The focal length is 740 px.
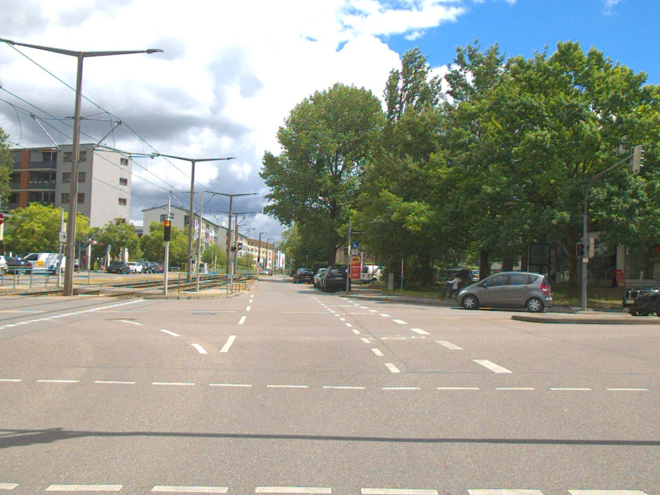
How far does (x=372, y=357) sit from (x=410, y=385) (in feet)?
9.01

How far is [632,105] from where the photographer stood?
35.0 meters

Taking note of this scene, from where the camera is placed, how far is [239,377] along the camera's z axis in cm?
968

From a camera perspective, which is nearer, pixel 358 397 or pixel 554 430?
pixel 554 430

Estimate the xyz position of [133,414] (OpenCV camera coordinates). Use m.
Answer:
(-1.93, 1.56, 7.33)

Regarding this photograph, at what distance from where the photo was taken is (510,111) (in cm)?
3577

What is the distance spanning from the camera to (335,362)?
440 inches

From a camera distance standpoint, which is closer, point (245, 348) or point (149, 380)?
point (149, 380)

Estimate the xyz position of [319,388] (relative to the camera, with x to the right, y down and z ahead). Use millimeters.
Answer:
(-127, 1613, 8938)

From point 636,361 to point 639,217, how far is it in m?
23.3

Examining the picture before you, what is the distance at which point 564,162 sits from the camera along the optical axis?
3442 cm

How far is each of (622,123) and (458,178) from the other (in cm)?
1204

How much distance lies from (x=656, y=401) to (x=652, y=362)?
3743 mm

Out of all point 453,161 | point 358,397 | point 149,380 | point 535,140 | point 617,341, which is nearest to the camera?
point 358,397

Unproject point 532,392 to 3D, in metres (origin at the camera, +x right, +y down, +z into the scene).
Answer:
(2.38, 1.63, 8.73)

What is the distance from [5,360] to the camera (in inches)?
429

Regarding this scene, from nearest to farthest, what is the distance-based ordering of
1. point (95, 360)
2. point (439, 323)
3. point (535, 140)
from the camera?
point (95, 360)
point (439, 323)
point (535, 140)

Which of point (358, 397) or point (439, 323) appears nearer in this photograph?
point (358, 397)

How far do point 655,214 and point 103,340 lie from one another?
26.6 metres

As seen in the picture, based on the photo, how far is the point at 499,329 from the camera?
18.0 meters

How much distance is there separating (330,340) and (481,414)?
297 inches

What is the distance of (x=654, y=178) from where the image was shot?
34.1 m

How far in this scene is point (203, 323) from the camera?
18286 millimetres
